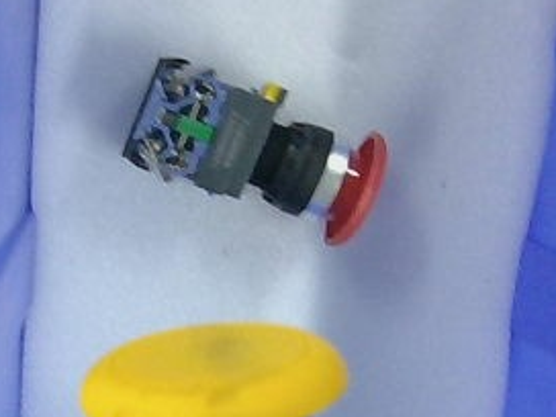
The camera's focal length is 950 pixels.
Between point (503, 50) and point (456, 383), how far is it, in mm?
About 116 mm, straight-line.
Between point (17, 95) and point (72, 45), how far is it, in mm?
About 43 mm, straight-line.
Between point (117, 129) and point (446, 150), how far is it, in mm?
About 111 mm, straight-line.
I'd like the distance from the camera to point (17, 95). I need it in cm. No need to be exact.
I'd estimate 27 cm.
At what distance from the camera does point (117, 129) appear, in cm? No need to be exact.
31 cm or so.
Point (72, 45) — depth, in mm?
Looks like 304 mm.
